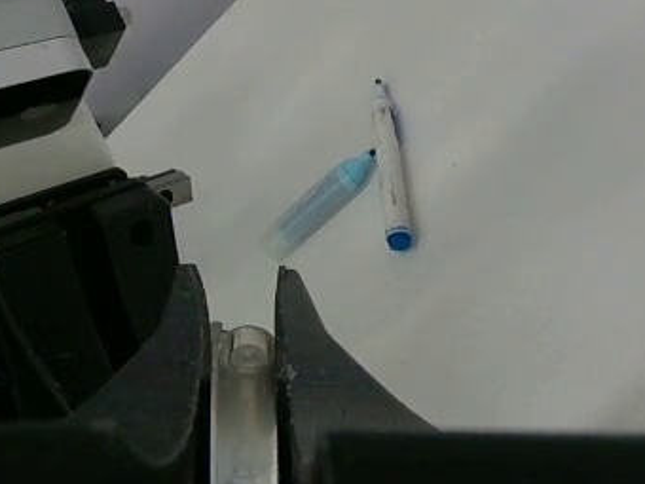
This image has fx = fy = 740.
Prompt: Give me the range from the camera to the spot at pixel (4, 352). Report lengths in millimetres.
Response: Close to 200 millimetres.

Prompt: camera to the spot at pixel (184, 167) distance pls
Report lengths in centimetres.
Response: About 63.2 centimetres from the camera.

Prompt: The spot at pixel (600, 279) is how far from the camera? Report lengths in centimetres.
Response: Roughly 38.3 centimetres.

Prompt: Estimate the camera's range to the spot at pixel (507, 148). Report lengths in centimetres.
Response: Its depth is about 44.8 centimetres.

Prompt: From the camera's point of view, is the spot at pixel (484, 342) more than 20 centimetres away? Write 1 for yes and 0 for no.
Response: 1

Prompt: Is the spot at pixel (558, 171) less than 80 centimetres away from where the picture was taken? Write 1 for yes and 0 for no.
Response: 1

